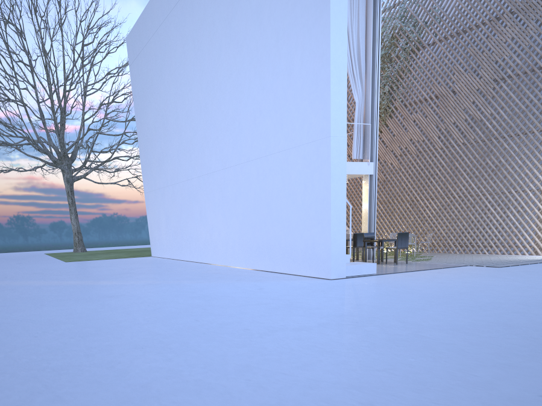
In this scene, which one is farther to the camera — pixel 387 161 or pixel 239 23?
pixel 387 161

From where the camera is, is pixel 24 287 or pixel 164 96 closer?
pixel 24 287

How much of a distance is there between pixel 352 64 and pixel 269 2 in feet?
6.18

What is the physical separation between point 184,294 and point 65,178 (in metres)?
13.7

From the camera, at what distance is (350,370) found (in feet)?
6.43

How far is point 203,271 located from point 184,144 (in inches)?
116

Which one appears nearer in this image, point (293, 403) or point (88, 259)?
point (293, 403)

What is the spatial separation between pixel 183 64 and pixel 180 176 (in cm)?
171

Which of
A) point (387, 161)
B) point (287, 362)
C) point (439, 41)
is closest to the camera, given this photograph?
point (287, 362)

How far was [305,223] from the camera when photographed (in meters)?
5.93

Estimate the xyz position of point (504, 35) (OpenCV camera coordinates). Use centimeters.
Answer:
(332, -220, 843)

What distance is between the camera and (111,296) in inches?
192

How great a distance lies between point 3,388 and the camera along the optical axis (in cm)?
191

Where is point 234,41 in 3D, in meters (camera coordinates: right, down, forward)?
(-0.45, -1.87, 7.47)

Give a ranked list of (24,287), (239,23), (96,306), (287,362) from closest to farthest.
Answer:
(287,362) → (96,306) → (24,287) → (239,23)

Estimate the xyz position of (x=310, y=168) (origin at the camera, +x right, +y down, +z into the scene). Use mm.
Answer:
(420, -332, 5843)

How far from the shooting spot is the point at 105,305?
4248mm

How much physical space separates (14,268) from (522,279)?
356 inches

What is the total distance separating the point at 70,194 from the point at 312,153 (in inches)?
522

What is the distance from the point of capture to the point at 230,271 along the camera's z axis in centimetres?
704

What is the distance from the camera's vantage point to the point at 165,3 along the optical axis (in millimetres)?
9849

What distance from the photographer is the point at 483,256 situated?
7.66 metres

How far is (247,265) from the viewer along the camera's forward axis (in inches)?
290
